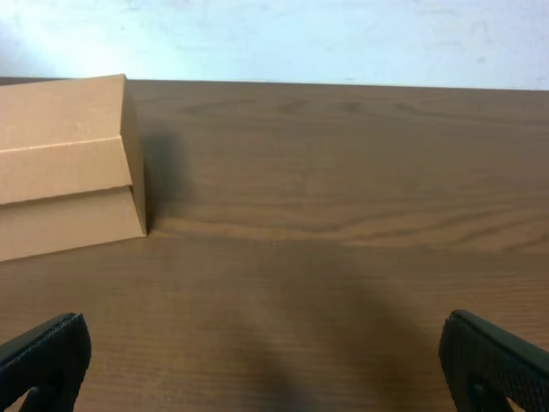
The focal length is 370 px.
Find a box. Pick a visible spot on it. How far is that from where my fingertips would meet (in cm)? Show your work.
Where the fingertips would meet: at (261, 340), depth ≈ 9.5 cm
Box: at (22, 156), depth ≈ 25.3 cm
Forward = object depth - fingertip depth = 25.3 - 9.5 = 15.8 cm
Right of the fingertips ≈ -16.4 cm
Down from the fingertips ≈ -6.8 cm
Distance = √(forward² + right² + down²) = √(15.8² + (-16.4)² + (-6.8)²) = 23.8 cm
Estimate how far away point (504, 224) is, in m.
0.345
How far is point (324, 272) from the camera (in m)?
0.301
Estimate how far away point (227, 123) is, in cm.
49.4
